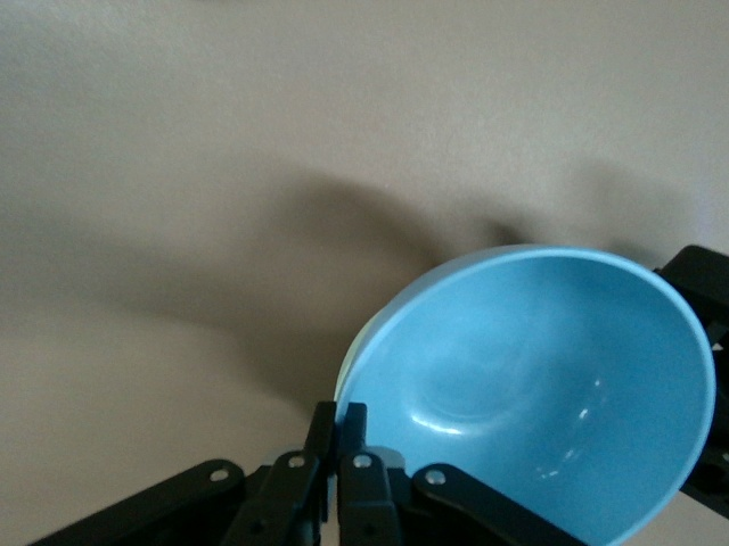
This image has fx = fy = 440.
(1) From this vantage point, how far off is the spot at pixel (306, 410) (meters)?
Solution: 0.274 m
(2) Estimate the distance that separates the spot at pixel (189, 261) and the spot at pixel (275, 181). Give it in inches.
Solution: 2.5 in
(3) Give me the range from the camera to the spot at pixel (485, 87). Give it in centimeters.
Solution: 23.0 cm
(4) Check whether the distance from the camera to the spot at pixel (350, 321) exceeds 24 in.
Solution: nope
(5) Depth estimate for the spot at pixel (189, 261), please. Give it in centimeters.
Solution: 23.4 cm
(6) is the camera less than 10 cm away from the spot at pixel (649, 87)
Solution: nope
